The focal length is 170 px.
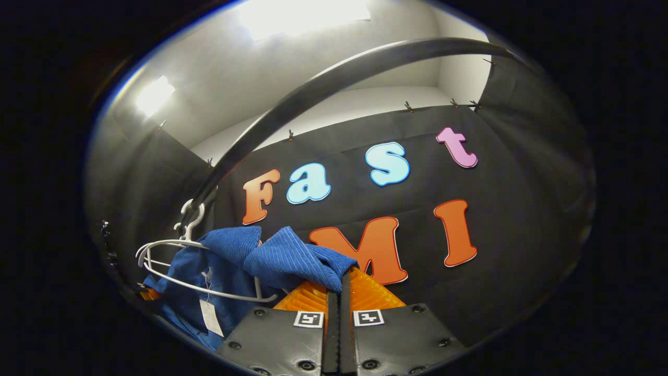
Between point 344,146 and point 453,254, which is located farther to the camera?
point 344,146

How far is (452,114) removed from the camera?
0.91 m

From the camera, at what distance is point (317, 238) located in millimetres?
721

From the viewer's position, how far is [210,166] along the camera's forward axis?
108.5 cm

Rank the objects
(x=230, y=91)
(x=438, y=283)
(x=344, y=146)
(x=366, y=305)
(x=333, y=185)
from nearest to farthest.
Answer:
(x=366, y=305) → (x=438, y=283) → (x=333, y=185) → (x=344, y=146) → (x=230, y=91)

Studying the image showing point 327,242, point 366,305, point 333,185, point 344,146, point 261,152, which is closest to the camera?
point 366,305

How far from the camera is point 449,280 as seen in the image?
0.46 metres

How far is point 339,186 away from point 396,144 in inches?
16.77

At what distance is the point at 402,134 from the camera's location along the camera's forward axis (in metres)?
0.91

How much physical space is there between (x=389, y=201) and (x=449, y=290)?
530 mm

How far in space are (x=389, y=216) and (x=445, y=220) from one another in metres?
0.25

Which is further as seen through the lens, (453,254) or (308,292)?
(453,254)

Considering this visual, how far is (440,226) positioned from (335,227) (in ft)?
1.50

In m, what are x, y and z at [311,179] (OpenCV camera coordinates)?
(-0.138, -0.073, 0.898)

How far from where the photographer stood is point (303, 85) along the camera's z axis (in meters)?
0.08

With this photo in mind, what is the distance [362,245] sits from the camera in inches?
25.58

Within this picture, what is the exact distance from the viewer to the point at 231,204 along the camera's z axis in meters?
0.97

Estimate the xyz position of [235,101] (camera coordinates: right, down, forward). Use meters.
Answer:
(-1.297, -1.313, 1.534)

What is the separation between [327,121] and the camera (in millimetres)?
1672

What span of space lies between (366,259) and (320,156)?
0.68 m

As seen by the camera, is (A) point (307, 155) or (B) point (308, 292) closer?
(B) point (308, 292)

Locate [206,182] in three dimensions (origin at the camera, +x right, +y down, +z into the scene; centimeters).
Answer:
(-16.0, -1.3, 15.9)

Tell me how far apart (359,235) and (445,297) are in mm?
498
